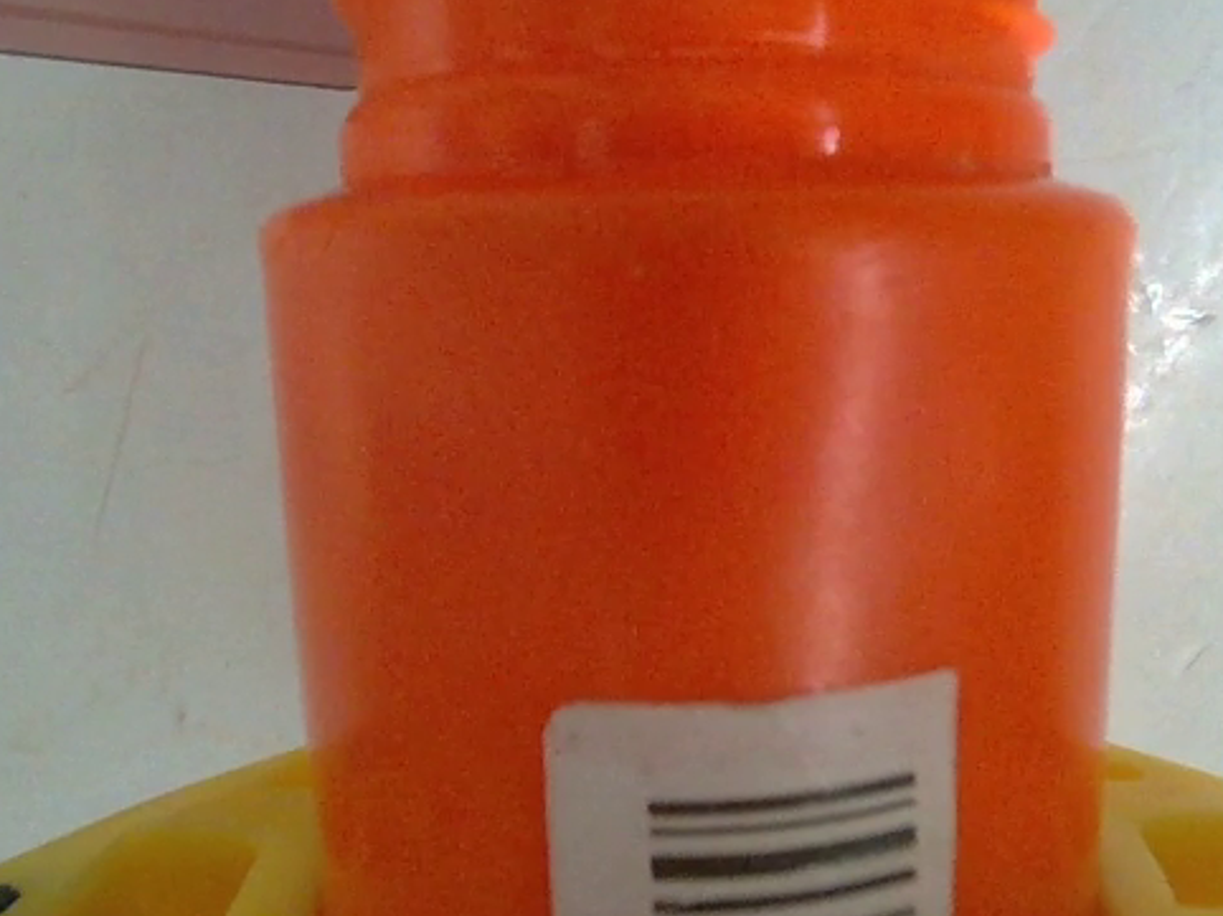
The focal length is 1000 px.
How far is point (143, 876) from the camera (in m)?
0.068
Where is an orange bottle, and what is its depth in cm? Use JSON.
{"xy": [696, 318], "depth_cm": 5.0}
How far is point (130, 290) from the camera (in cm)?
11.1
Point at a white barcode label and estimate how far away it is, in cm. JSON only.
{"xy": [752, 856], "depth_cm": 5.4}
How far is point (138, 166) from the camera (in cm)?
10.7
